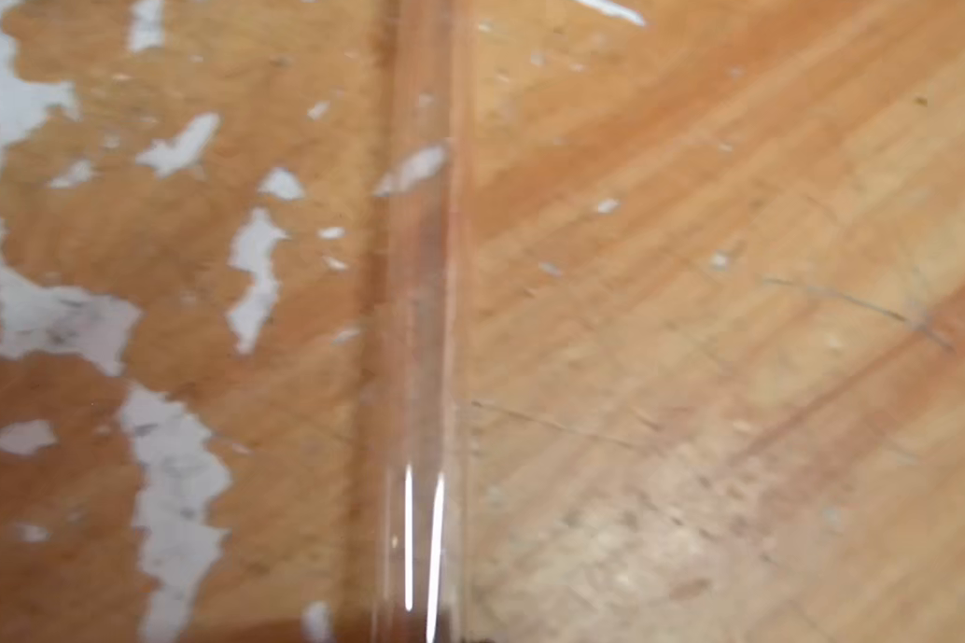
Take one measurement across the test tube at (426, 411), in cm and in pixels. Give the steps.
True size: about 1.3 cm
Opposite edges: (380, 411), (459, 412)
Apparent size = sqrt((459 - 380)^2 + (412 - 411)^2) = 79 px
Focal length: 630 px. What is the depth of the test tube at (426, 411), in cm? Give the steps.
Depth = focal length * true size / apparent size = 630 * 1.3 / 79 = 10.4 cm
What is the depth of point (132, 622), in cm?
9.6
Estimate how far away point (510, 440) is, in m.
0.105
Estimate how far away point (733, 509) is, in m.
0.107
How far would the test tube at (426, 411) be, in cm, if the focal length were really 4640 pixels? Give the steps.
Depth = focal length * true size / apparent size = 4640 * 1.3 / 79 = 76.4 cm
